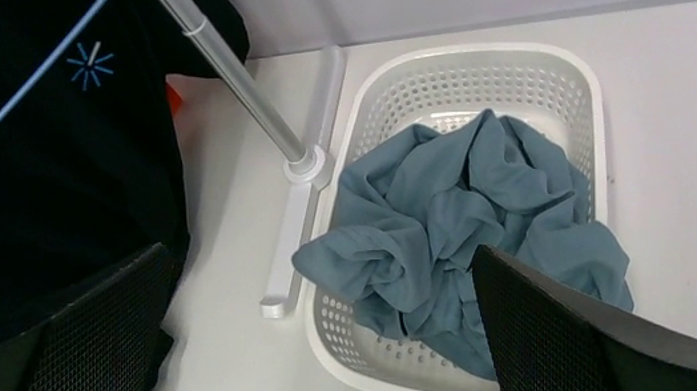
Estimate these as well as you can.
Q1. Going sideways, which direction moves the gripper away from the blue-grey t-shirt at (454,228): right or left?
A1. Left

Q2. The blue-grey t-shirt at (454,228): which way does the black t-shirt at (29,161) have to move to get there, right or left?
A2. Right

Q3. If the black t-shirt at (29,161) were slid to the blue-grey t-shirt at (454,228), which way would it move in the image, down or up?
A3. Down

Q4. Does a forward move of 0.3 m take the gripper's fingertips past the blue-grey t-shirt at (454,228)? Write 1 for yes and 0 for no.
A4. 1

